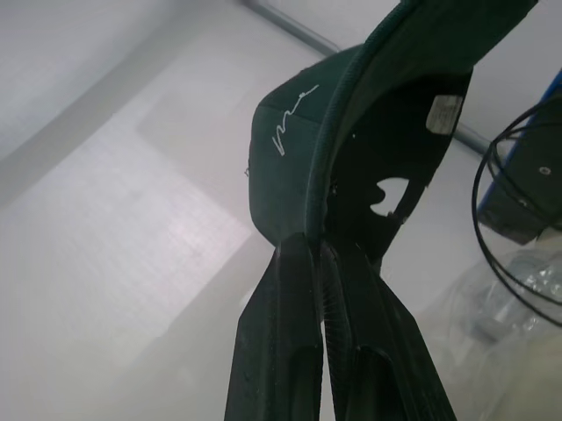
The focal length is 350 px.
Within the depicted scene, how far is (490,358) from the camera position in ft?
1.615

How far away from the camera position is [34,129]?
2.495 ft

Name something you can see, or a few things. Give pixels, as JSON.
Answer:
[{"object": "cap", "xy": [294, 150]}]

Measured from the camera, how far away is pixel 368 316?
6.6 centimetres

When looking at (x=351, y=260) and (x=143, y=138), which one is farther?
(x=143, y=138)

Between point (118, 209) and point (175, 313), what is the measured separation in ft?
0.821

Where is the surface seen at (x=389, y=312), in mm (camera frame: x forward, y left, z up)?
(68, -21, -20)

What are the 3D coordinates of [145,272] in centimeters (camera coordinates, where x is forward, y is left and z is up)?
(68.5, 27.1, -11.9)

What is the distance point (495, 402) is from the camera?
435 millimetres

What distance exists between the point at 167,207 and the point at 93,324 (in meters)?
0.262

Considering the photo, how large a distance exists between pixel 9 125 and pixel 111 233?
1.061ft

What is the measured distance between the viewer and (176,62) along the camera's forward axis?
2.713ft

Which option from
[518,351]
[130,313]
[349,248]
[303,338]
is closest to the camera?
[303,338]

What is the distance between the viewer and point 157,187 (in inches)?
29.15

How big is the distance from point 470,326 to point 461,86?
1.575 feet

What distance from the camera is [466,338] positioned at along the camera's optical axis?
52.5cm

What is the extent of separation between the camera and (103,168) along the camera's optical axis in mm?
747

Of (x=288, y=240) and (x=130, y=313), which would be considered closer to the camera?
(x=288, y=240)
